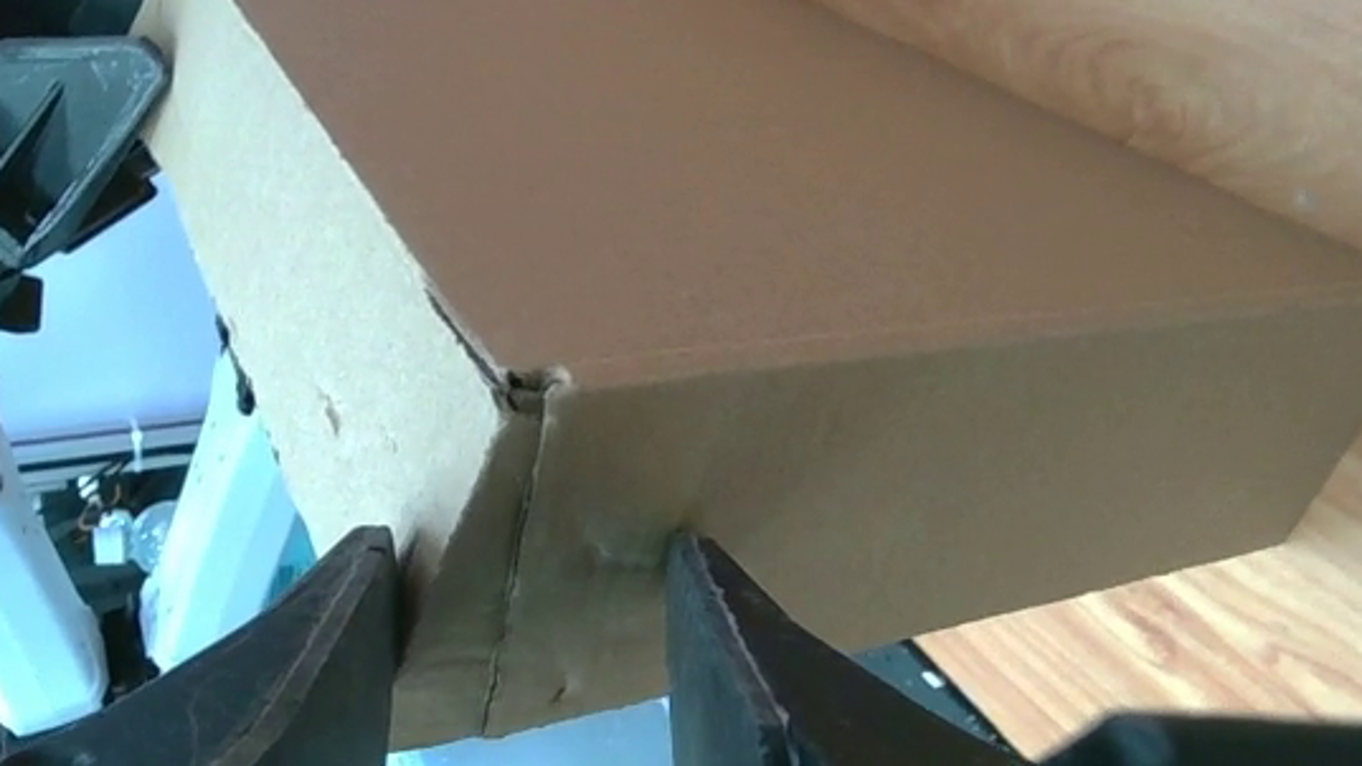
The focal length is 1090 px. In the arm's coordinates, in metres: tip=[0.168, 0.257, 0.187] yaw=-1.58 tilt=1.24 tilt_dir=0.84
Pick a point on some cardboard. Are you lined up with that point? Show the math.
Cardboard: at (663, 267)
Going straight down, the gripper lands at: (1303, 429)
Gap right in the image ≈ 0.002 m
Gap up in the image ≈ 0.038 m
Image right, in the arm's axes = (cos(yaw), sin(yaw)) = (cos(-1.58), sin(-1.58)) = (-0.009, -1.000)
Image up, in the arm's axes = (-sin(yaw), cos(yaw)) = (1.000, -0.009)
Move = gap right × image right + gap up × image up = 0.002 × (-0.009, -1.000) + 0.038 × (1.000, -0.009) = (0.038, -0.002) m
Goal = tip + move = (0.168, 0.257) + (0.038, -0.002) = (0.206, 0.255) m
Distance to move = √(0.038² + (-0.002)²) = 0.038 m
Lined up (within 0.02 m)? 0.038 ≥ 0.02, so no
